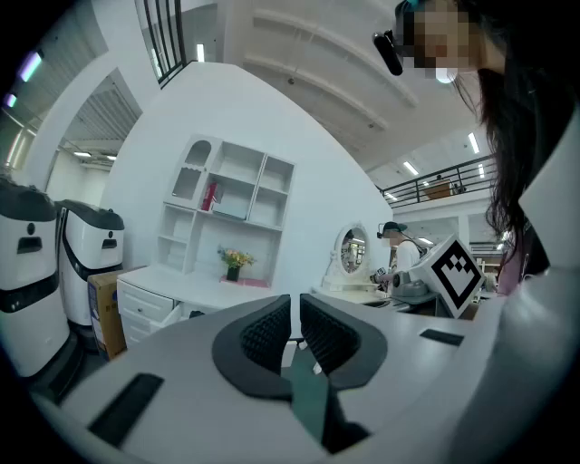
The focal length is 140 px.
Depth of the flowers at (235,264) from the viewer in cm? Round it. 97 centimetres
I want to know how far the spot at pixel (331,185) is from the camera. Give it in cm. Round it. 161 centimetres
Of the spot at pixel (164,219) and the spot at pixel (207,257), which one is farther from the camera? The spot at pixel (207,257)
